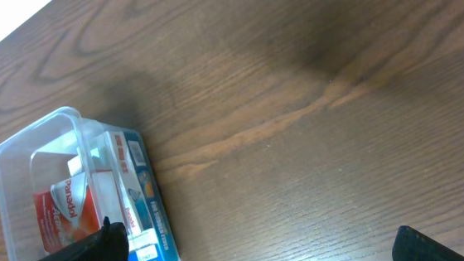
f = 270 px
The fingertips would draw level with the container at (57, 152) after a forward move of 9 inches.
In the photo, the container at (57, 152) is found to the left of the gripper.
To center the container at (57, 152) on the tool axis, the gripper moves 10 inches left and 3 inches down.
